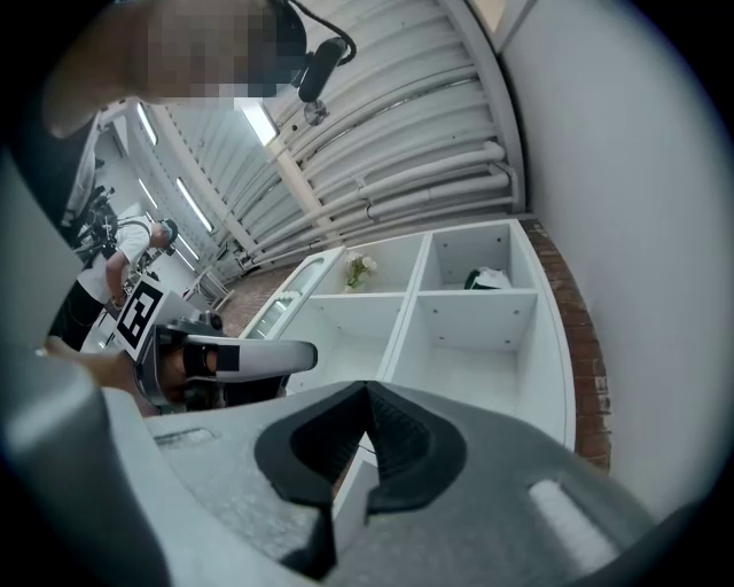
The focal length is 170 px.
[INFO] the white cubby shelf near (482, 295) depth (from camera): 32.5 cm
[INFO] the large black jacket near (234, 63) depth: no large black jacket visible
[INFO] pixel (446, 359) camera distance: 49.6 cm
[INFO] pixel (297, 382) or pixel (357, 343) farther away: pixel (357, 343)
